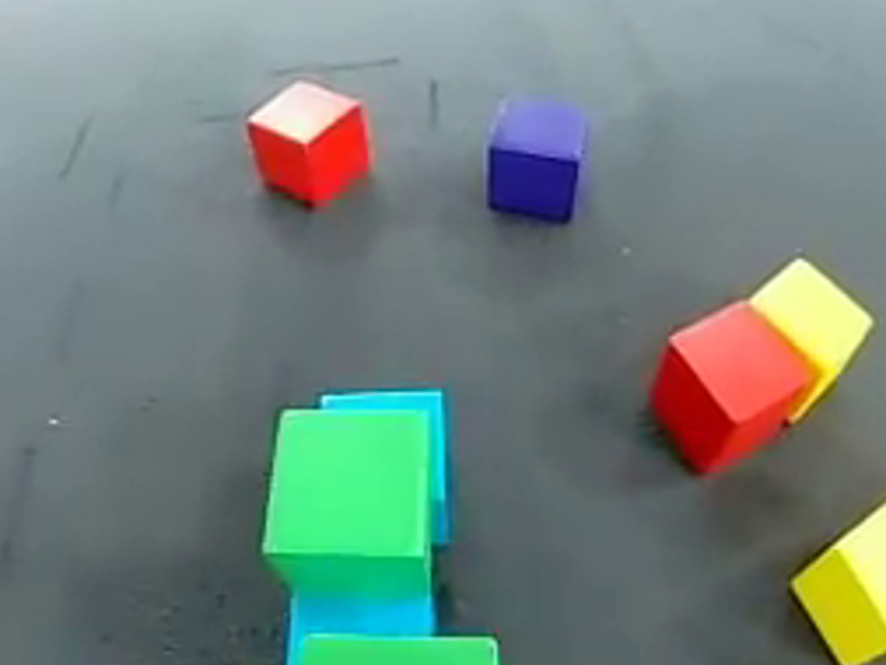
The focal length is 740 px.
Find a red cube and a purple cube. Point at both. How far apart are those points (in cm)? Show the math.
Red cube: at (309, 131), depth ≈ 24.1 cm
Purple cube: at (537, 155), depth ≈ 22.6 cm
Difference in the image plane ≈ 7.7 cm
Depth difference = 24.1 − 22.6 = 1.5 cm
Total distance = √(difference in the image plane² + depth difference²) = √(7.7² + 1.5²) = 7.8 cm
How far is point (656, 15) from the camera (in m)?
0.323
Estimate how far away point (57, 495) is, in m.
0.209
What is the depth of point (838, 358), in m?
0.179
